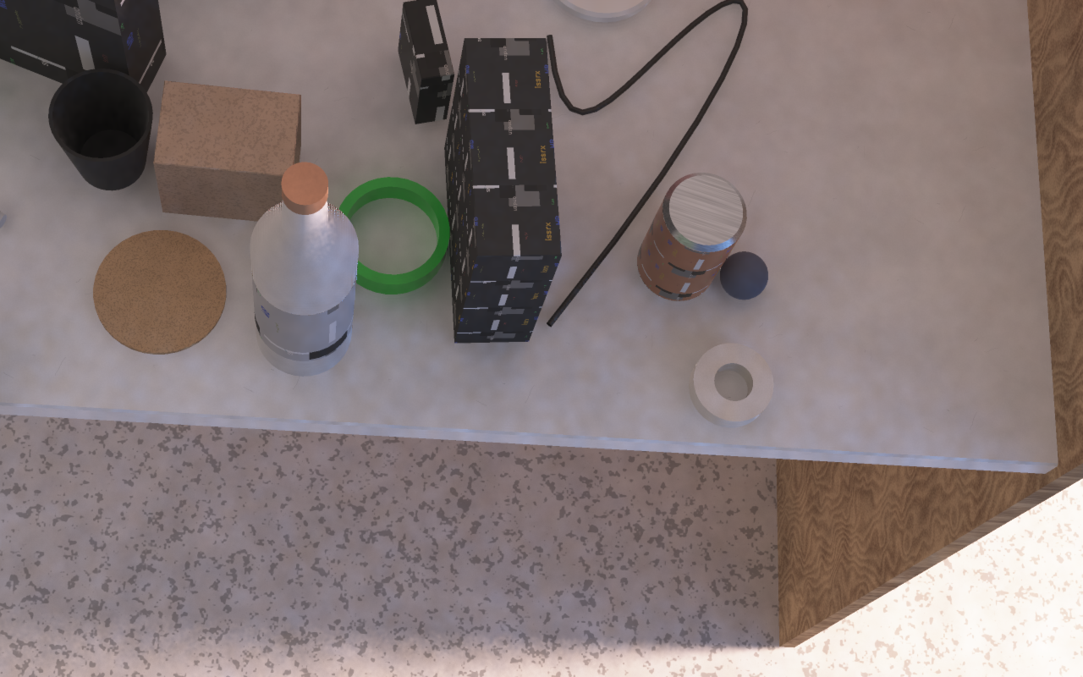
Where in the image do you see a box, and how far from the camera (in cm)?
[224, 149], 138.2 cm

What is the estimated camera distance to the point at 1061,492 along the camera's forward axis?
8.131 feet

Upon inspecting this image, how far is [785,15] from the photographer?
1.594 m

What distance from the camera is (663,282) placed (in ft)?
4.800

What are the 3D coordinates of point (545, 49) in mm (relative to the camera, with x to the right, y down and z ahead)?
(3, -212, 1332)

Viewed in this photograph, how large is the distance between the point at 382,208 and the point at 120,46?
0.249 metres

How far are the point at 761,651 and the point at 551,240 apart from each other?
1205mm

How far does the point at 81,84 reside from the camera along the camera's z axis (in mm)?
1410

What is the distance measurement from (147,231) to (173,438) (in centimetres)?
93.3

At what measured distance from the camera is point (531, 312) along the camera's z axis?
4.592 feet

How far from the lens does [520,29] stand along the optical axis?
155.7 cm

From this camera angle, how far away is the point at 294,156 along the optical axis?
1.387 m

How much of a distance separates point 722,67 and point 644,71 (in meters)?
0.071

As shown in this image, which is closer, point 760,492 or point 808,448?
point 808,448

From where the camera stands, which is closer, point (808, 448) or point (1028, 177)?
point (808, 448)

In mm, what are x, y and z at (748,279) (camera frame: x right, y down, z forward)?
(168, -48, 1470)

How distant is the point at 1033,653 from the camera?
7.881 ft

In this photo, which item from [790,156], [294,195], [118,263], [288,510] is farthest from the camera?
[288,510]
